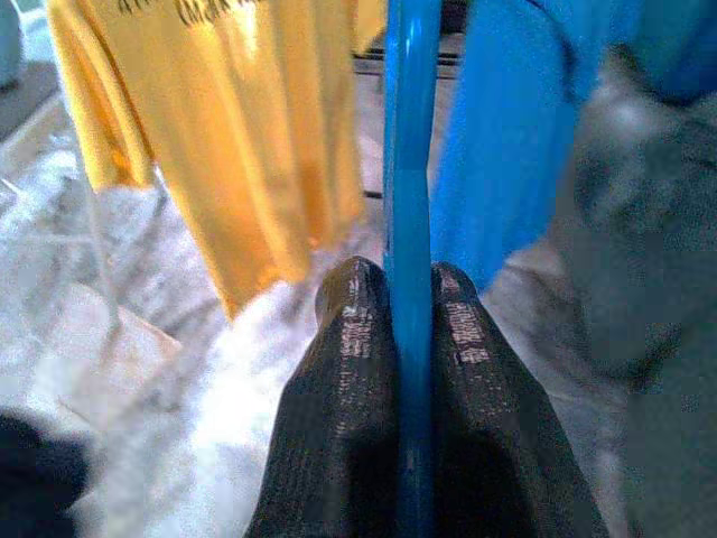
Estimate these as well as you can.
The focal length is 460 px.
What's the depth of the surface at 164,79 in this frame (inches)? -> 19.4
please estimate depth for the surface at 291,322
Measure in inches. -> 36.6
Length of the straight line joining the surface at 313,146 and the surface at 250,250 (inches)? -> 7.7
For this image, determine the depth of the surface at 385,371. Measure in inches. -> 2.5
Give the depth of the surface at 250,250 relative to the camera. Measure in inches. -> 28.5
